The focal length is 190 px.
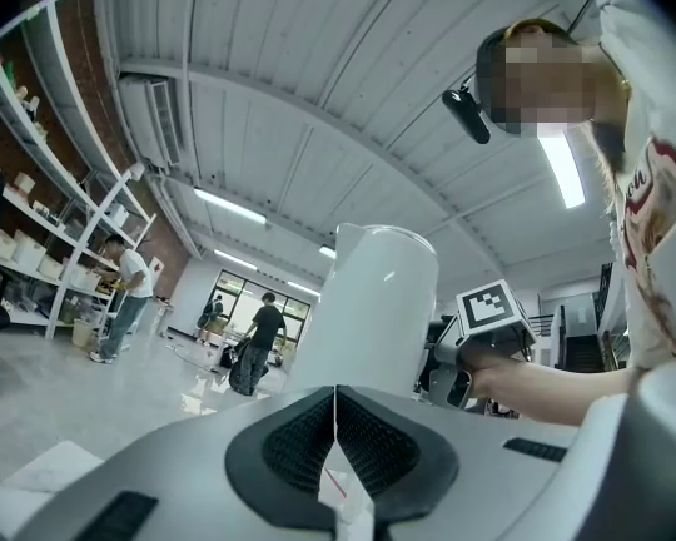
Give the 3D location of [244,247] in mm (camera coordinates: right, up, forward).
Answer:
(-2379, 626, 4611)

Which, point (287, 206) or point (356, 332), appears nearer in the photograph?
point (356, 332)

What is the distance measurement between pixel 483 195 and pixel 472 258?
1291mm

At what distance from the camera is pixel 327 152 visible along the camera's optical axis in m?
1.96

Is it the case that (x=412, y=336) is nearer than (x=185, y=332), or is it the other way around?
(x=412, y=336)

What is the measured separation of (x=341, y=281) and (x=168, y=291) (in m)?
6.42

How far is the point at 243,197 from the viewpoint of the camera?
2.95 meters

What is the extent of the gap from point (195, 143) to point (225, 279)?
3862 mm

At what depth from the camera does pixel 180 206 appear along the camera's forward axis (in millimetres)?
3573

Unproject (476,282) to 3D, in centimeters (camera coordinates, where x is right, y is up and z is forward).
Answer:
(244.0, -16.4, 294.8)

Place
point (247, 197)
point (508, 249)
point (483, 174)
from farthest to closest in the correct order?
1. point (247, 197)
2. point (508, 249)
3. point (483, 174)

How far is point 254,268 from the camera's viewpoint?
5123mm

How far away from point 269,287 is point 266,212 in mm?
2838

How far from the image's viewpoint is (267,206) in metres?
3.04

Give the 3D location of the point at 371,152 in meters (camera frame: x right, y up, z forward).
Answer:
(0.302, 1.091, 1.619)

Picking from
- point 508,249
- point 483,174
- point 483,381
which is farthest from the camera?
point 508,249

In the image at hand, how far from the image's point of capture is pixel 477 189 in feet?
5.80

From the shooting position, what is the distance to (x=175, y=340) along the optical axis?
369.1 centimetres

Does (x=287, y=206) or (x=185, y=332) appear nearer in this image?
(x=287, y=206)

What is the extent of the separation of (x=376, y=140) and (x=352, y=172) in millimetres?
490

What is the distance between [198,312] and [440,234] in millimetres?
6108

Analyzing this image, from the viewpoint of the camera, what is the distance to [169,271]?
4.24 m

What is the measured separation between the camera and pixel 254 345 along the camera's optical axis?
8.439 feet
